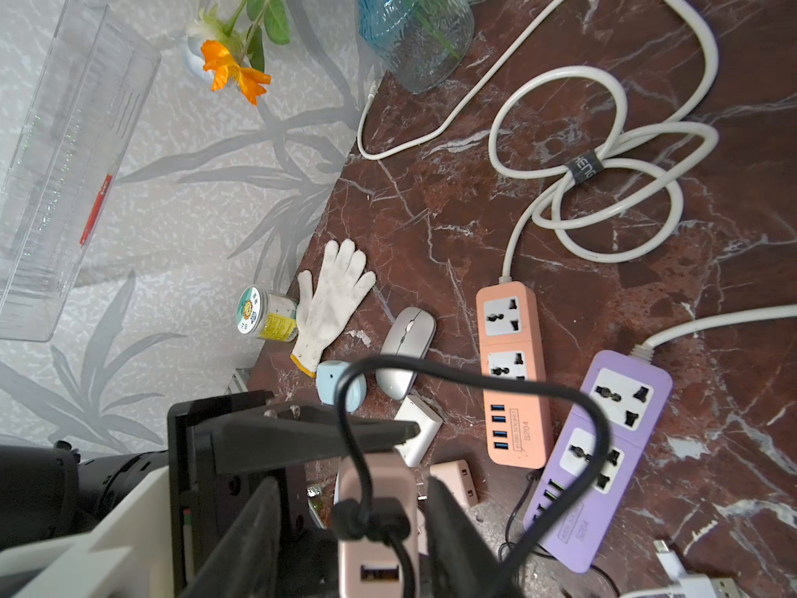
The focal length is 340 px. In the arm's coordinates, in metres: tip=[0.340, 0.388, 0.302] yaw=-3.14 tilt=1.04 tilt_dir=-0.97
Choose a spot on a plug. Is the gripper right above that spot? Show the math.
Plug: at (369, 517)
Going straight down, the gripper lands at: (394, 485)
Gap right in the picture ≈ -0.005 m
Gap up in the picture ≈ -0.009 m
Picture right, in the arm's axes = (cos(yaw), sin(yaw)) = (cos(-3.14), sin(-3.14)) = (-1.000, -0.002)
Picture up, in the arm's axes = (-sin(yaw), cos(yaw)) = (0.002, -1.000)
Move = gap right × picture right + gap up × picture up = -0.005 × (-1.000, -0.002) + (-0.009) × (0.002, -1.000) = (0.005, 0.009) m
Target = tip + move = (0.340, 0.388) + (0.005, 0.009) = (0.345, 0.397) m
Length of the move = √(0.005² + 0.009²) = 0.010 m
Lined up (within 0.02 m)? 0.010 < 0.02, so yes
